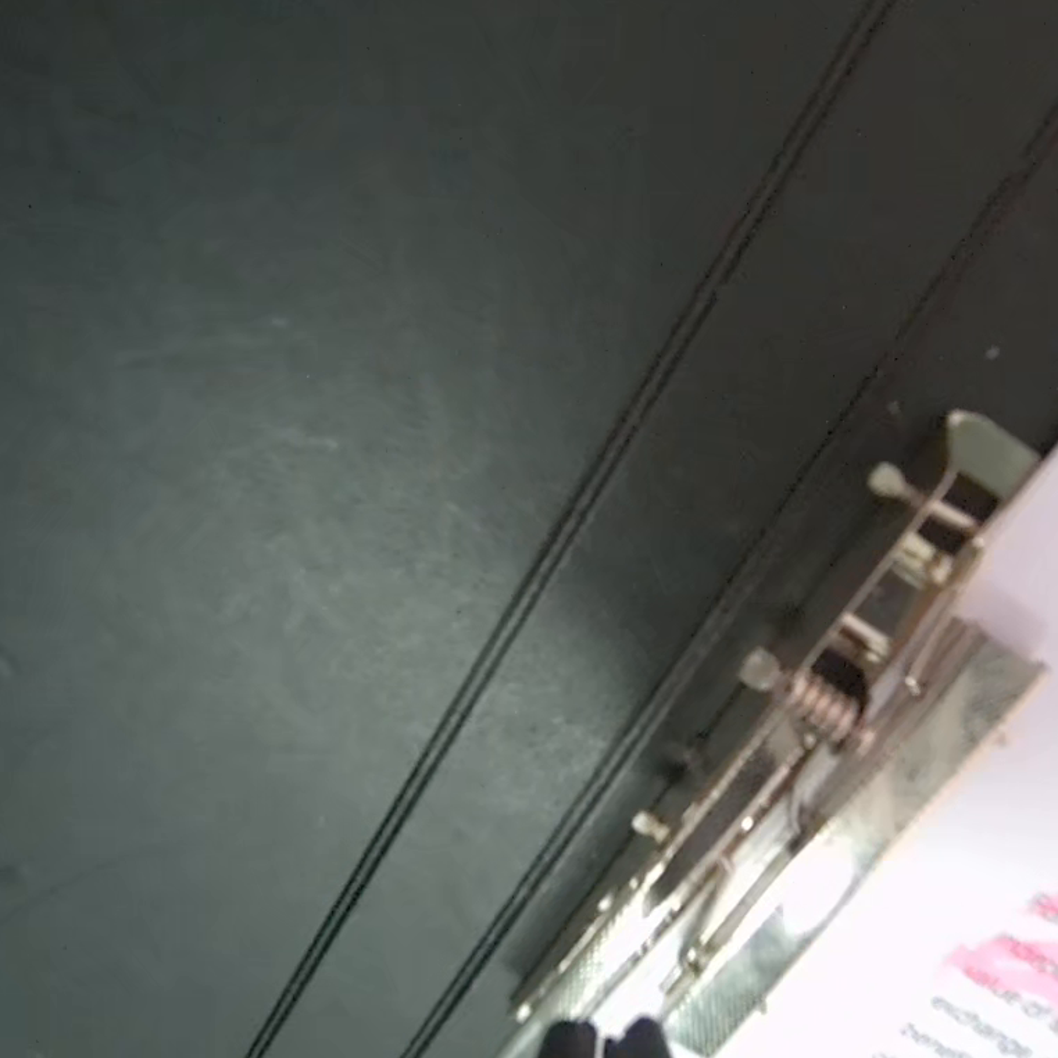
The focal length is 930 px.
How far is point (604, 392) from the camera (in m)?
0.097
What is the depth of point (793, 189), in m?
0.088
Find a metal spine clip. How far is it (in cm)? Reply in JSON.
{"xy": [842, 737], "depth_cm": 10.6}
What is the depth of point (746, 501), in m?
0.101
